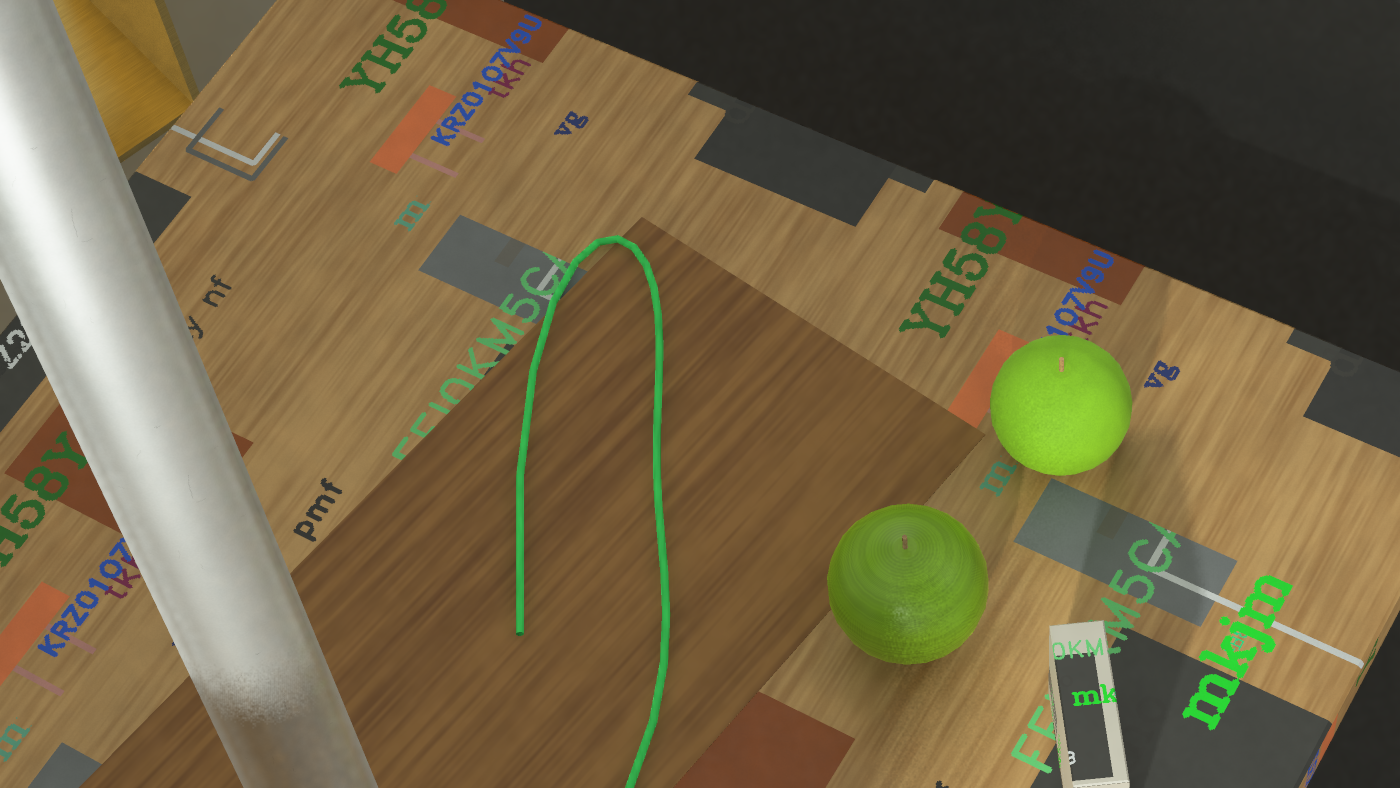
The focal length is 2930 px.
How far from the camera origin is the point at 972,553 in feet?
4.716

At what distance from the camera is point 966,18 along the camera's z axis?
1760 millimetres

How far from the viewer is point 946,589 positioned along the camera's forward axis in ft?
4.665

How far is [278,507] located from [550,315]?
18.2cm

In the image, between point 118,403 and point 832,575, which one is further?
point 832,575

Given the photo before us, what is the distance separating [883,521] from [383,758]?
279 millimetres

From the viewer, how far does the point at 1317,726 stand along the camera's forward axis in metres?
1.436

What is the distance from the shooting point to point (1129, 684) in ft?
4.782

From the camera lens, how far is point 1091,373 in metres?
1.481

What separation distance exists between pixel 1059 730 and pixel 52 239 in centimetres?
62.4

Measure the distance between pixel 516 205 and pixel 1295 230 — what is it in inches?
18.47

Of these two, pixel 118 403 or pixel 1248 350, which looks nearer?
pixel 118 403

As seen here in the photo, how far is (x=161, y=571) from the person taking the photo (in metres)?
1.104

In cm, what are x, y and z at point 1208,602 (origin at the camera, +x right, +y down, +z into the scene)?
(25.6, 10.5, 147.8)

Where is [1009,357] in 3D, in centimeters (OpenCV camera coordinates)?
(16.0, -1.9, 151.1)

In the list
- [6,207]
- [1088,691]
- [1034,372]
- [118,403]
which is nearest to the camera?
[6,207]

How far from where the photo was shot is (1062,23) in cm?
171.3

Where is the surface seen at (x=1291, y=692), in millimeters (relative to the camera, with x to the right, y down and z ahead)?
(292, 147, 1447)

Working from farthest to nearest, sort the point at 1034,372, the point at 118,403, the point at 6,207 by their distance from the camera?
the point at 1034,372
the point at 118,403
the point at 6,207

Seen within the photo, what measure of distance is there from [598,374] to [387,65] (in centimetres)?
25.8

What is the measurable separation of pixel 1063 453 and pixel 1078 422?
1.9 centimetres

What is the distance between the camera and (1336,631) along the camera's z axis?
4.798 feet
